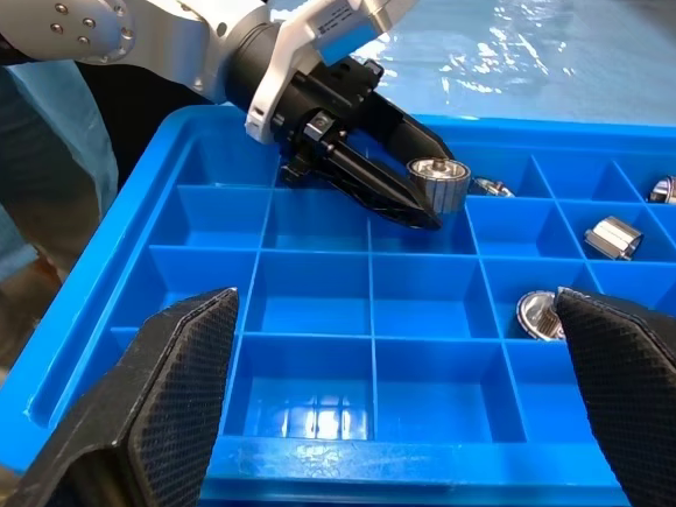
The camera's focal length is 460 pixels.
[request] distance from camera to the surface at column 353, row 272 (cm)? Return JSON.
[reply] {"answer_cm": 23.2}
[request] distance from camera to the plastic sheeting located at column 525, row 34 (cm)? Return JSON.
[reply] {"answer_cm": 59.1}
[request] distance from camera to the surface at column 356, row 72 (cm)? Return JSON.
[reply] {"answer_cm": 24.7}
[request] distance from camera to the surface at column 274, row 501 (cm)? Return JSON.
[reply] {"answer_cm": 14.4}
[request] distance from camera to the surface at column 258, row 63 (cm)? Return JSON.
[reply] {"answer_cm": 23.9}
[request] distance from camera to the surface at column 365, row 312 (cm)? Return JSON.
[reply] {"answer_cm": 23.7}
